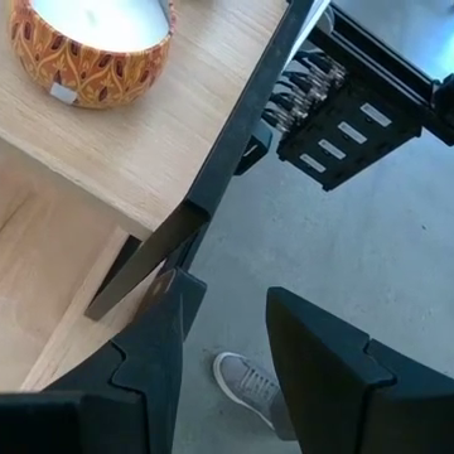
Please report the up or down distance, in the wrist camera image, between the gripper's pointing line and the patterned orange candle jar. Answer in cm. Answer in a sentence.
Aligning the fingers with the patterned orange candle jar, as seen in the wrist camera, takes a vertical move of 7cm up.
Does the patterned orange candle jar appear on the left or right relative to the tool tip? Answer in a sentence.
With respect to the fingers, the patterned orange candle jar is located on the left.
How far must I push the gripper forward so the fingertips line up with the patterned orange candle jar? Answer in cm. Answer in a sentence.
The gripper's remaining advance to be level with the patterned orange candle jar is 6cm.
